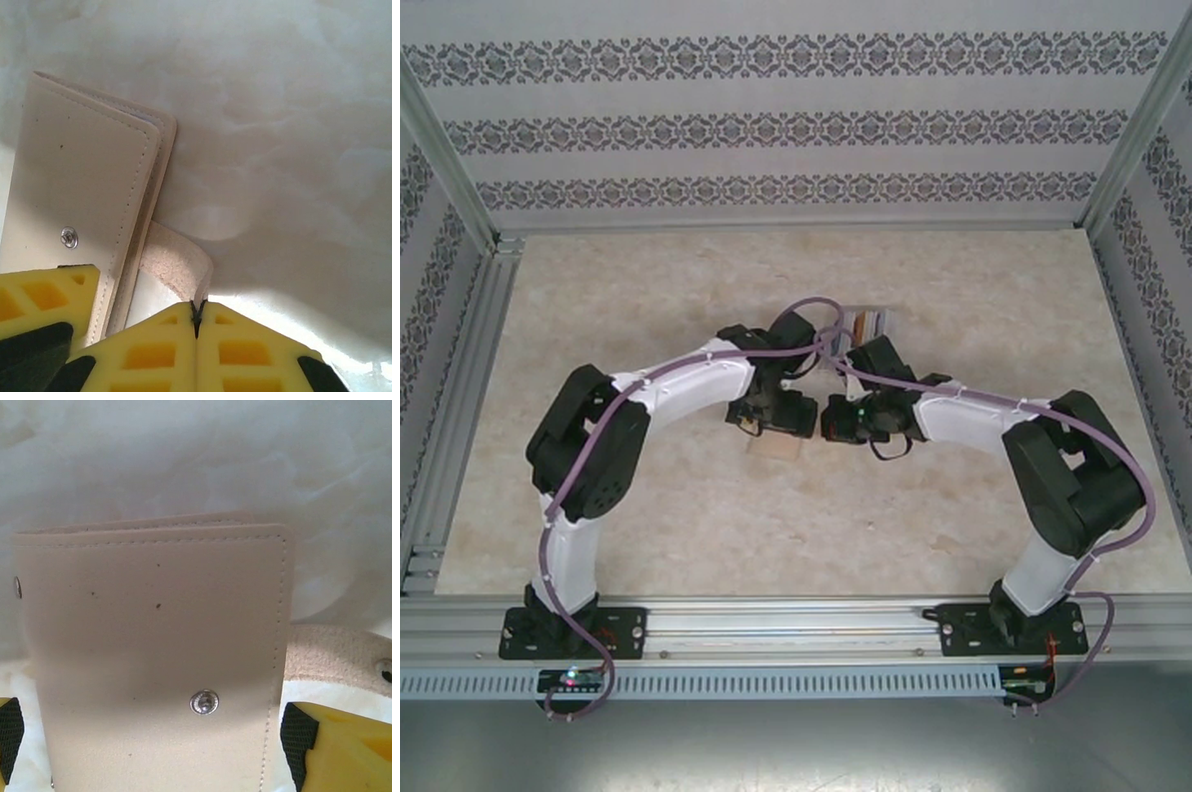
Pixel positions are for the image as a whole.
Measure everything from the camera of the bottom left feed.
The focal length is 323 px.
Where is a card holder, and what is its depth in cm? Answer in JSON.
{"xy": [155, 621], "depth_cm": 8.6}
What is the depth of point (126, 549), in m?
0.08
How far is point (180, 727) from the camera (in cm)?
9.7
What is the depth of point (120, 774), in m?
0.10
